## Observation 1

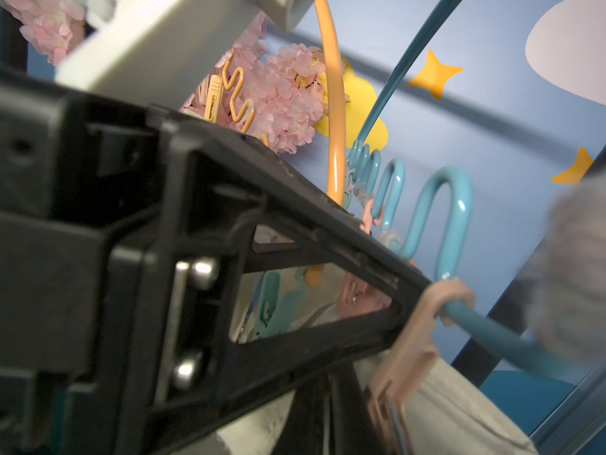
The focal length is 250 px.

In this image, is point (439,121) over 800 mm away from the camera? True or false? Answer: False
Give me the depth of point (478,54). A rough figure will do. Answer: 345 mm
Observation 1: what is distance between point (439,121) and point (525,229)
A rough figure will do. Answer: 210 mm
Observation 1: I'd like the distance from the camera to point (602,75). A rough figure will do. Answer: 300 mm
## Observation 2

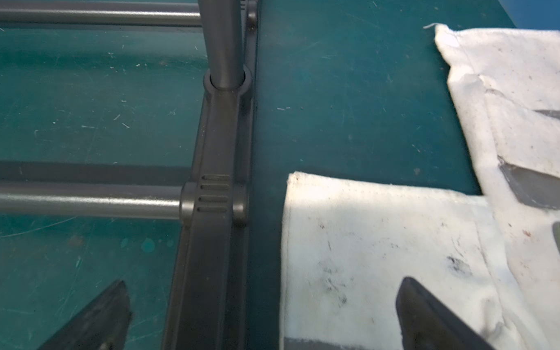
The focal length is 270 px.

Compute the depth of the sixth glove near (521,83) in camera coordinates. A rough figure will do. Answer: 240 mm
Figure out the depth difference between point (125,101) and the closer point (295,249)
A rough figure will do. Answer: 40 mm
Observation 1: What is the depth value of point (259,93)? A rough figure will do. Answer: 371 mm
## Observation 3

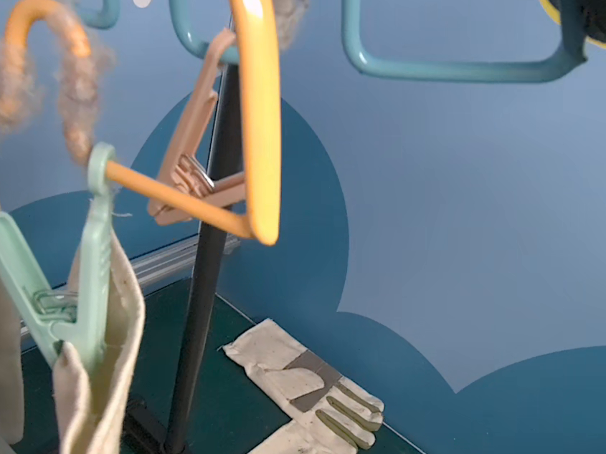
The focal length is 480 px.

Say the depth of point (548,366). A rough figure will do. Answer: 586 mm
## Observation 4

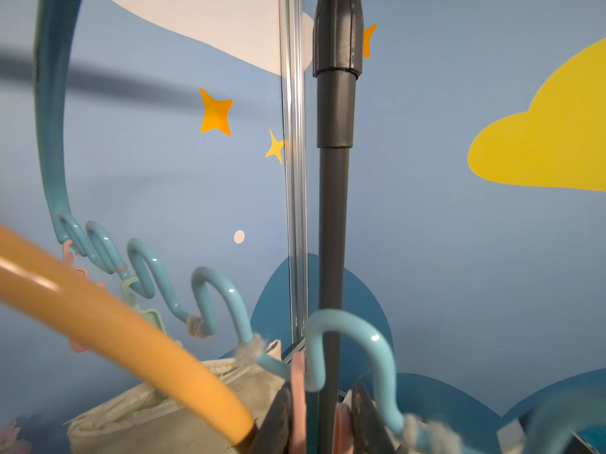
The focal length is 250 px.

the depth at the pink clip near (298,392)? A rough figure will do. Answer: 80 mm
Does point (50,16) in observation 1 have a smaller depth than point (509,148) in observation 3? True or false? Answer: True
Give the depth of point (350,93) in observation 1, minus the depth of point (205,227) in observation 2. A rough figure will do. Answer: 293 mm
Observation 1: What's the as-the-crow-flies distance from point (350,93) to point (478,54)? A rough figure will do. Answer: 195 mm
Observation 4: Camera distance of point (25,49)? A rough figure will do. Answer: 239 mm
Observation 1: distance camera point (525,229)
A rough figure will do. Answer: 381 mm
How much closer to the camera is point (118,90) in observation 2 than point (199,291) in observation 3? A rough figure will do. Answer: 198 mm
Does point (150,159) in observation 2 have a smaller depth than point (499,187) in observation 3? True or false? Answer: True
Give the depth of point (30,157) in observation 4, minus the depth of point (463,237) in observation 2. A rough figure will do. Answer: 66 mm
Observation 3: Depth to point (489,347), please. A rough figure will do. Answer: 619 mm
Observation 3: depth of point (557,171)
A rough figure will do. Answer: 521 mm
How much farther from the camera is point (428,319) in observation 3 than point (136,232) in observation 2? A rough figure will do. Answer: 489 mm
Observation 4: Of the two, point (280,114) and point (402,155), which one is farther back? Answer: Point (280,114)
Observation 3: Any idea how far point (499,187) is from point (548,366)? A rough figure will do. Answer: 222 mm
